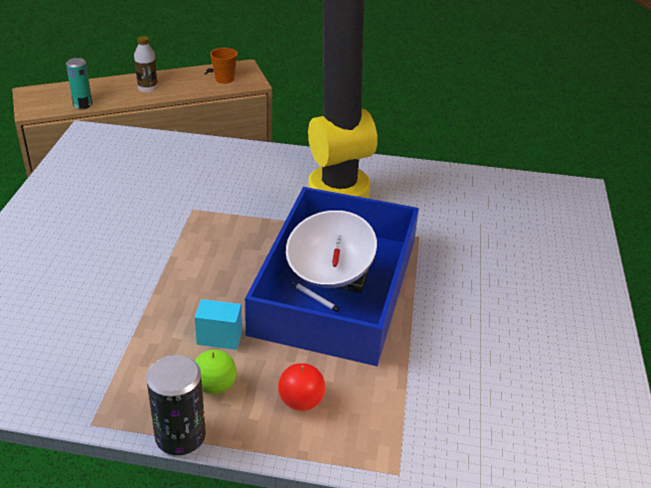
- What is the distance between the camera and the block at pixel [219, 324] (metres)?
- About 1.13 meters.
- Find the depth of the point at [286, 344]. Answer in metres.
- About 1.17 meters.
- How far is the pen at pixel [317, 297] away from the bowl at pixel [321, 245] (metres)?
- About 0.09 meters.
- distance from the point at [247, 172] to the block at pixel [219, 324] (metres)?
- About 0.47 meters.
- The can at pixel [176, 405] closer than the bowl at pixel [321, 245]? Answer yes or no.
- Yes.
